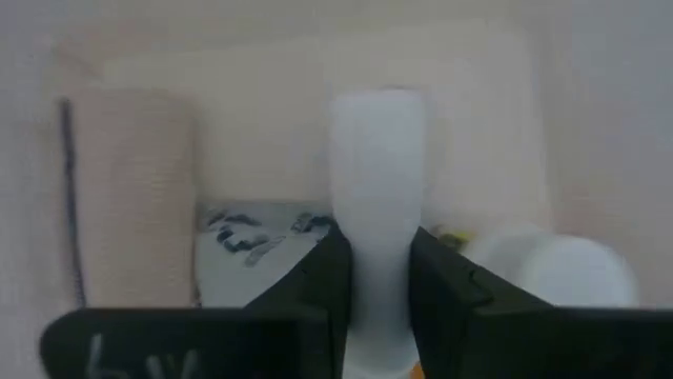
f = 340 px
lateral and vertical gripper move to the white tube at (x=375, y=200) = 0.0 centimetres right, then 2.2 centimetres up.
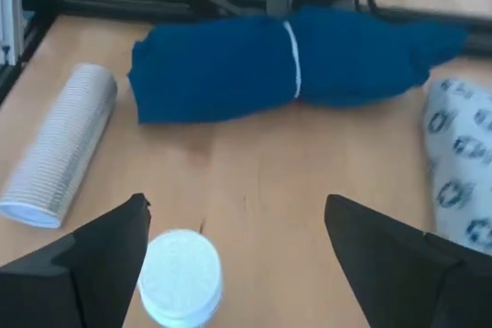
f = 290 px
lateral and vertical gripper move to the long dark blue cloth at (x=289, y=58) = 6.6 centimetres right, then 5.0 centimetres up.
